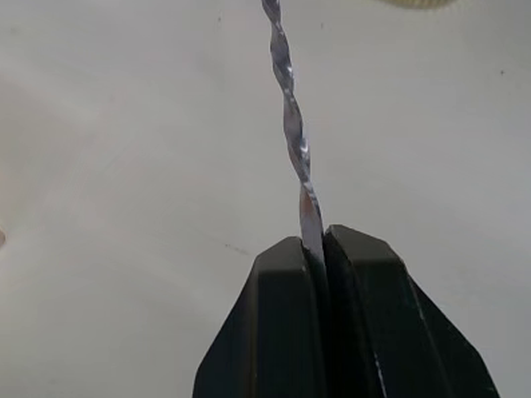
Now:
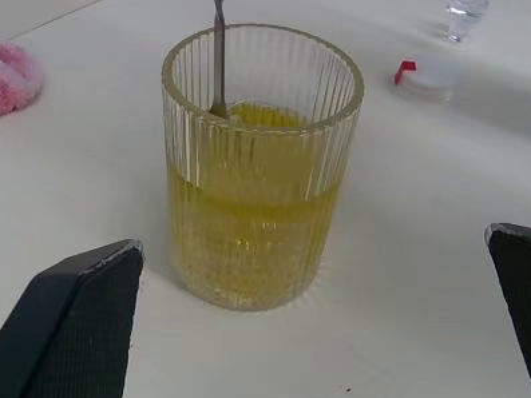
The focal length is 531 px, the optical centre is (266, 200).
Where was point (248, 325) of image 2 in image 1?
[418, 17]
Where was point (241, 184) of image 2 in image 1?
out of view
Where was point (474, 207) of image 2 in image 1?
out of view
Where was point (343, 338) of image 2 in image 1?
[498, 34]
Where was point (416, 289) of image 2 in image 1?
out of view
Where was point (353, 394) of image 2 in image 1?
[512, 73]
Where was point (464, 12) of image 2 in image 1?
out of view
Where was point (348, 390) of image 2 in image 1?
[507, 70]
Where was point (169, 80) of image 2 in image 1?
out of view
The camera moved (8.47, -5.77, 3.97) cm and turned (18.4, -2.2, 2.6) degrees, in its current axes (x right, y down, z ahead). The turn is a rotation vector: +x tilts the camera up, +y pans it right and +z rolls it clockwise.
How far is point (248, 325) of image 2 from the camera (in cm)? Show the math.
Same point in image 1: (418, 17)
Lens distortion: small
With the camera's turn undone = (418, 17) rotated by (-18.4, 2.2, -2.6) degrees = (427, 187)
Disparity in x = 427 − 248 = 179 px
Pixels from centre = 427 − 266 = 161 px
Depth = (focal length × move right − pixels from centre × move ahead) / disparity = (531 × 8.47 − 161 × 3.97) / 179 = (4497.57 − 639.17) / 179 = 3858.4 / 179 = 21.6 cm
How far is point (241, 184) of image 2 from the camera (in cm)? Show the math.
Same point in image 1: out of view, so can't triangulate
Depth ≈ 17.7 cm
